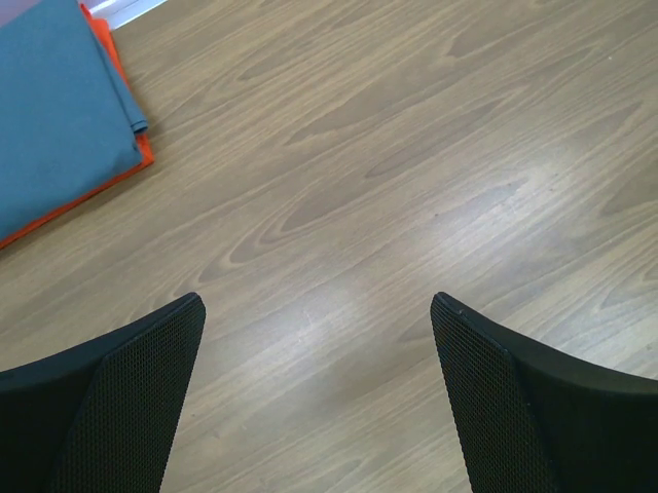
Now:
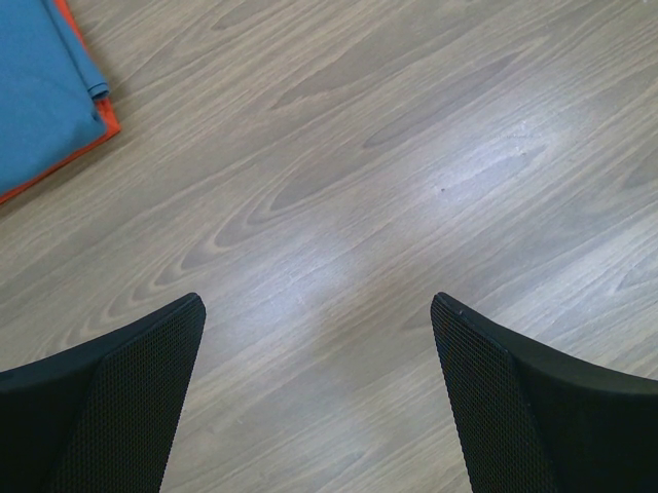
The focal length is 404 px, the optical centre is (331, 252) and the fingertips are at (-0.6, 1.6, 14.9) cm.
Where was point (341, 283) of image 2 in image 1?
[343, 298]
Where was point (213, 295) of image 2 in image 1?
[226, 306]
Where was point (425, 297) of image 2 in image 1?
[420, 311]
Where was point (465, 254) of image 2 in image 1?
[457, 272]
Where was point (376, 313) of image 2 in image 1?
[375, 326]
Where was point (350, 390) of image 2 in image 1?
[349, 399]
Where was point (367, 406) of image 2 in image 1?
[365, 414]
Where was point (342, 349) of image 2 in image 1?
[342, 359]
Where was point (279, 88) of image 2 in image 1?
[292, 128]
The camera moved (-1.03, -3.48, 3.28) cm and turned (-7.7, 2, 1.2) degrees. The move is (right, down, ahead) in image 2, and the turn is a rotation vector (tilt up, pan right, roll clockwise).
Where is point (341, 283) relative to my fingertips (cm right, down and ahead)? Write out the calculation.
Same point in image 1: (343, 298)
Lens distortion: small
With the camera's turn undone = (343, 298) rotated by (7.7, -2, -1.2) degrees = (329, 243)
Disparity in y = 243 - 283 = -40 px
Pixels from centre = 243 - 252 = -9 px
Depth = (focal length × move down - pixels from centre × move ahead) / disparity = (404 × (-3.48) - (-9) × 3.28) / (-40) = (-1405.92 - (-29.52)) / (-40) = -1376.4 / (-40) = 34.4 cm
Right of the camera = (x - centre x) × depth / focal length = (341 - 331) × 34.4 / 404 = 0.9 cm
Down from the camera = (y - centre y) × depth / focal length = (283 - 252) × 34.4 / 404 = 2.6 cm
Offset = (right, down, depth) - fingertips = (0.9, 2.6, 34.4) - (-0.6, 1.6, 14.9) = (1.5, 1.0, 19.5) cm
Between the fingers? no
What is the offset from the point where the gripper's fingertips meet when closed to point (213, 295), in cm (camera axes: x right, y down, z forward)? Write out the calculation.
Same point in image 1: (226, 306)
Lens distortion: small
With the camera's turn undone = (226, 306) rotated by (7.7, -2, -1.2) degrees = (212, 254)
Disparity in y = 254 - 295 = -41 px
Pixels from centre = 254 - 252 = 2 px
Depth = (focal length × move down - pixels from centre × move ahead) / disparity = (404 × (-3.48) - 2 × 3.28) / (-41) = (-1405.92 - 6.56) / (-41) = -1412.48 / (-41) = 34.5 cm
Right of the camera = (x - centre x) × depth / focal length = (213 - 331) × 34.5 / 404 = -10.1 cm
Down from the camera = (y - centre y) × depth / focal length = (295 - 252) × 34.5 / 404 = 3.7 cm
Offset = (right, down, depth) - fingertips = (-10.1, 3.7, 34.5) - (-0.6, 1.6, 14.9) = (-9.5, 2.1, 19.6) cm
Between the fingers? no
